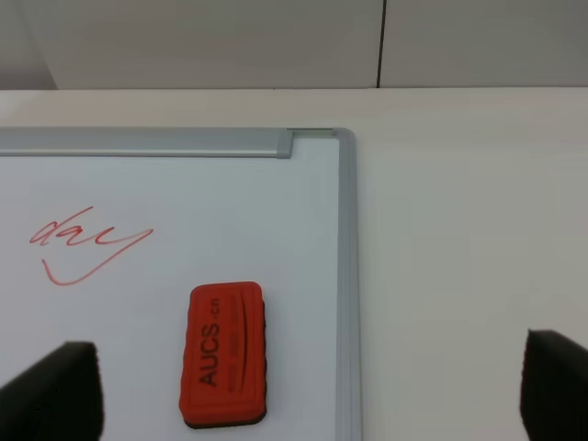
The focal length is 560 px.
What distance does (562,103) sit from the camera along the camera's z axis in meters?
0.598

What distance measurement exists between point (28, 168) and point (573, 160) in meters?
0.519

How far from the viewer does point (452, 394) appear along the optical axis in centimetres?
37.5

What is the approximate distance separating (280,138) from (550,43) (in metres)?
0.306

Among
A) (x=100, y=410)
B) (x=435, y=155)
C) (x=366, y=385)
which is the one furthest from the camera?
(x=435, y=155)

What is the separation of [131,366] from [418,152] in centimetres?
32.9

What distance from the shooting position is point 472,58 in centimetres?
61.5

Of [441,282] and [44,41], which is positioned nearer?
[441,282]

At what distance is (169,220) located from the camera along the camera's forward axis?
19.29 inches

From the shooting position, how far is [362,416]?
364 mm

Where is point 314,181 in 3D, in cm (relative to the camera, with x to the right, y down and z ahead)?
(1.7, -3.7, 52.1)

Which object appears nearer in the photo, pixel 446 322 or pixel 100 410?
pixel 100 410

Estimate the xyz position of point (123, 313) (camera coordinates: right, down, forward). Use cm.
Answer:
(-13.0, 7.0, 42.5)

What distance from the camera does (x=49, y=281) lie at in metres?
0.449

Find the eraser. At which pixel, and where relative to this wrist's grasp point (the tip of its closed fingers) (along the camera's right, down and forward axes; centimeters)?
(226, 354), offset (-4.8, 5.8, 24.8)

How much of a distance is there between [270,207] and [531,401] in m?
0.394

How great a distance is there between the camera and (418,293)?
0.433m

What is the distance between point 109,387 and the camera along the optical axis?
0.384 metres
